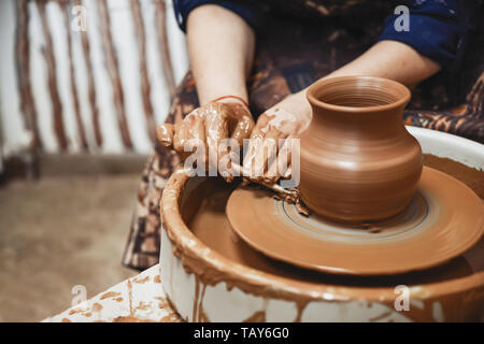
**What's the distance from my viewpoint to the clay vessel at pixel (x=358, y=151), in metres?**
0.914 metres from the camera.

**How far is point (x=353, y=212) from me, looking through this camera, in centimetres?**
93.3 centimetres from the camera.

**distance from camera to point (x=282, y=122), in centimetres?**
Point (x=282, y=122) sits about 106.0 centimetres away.

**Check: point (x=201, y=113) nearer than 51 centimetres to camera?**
no

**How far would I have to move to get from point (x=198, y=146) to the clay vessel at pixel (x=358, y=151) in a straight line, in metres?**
~0.220 metres

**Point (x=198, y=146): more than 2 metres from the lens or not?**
no

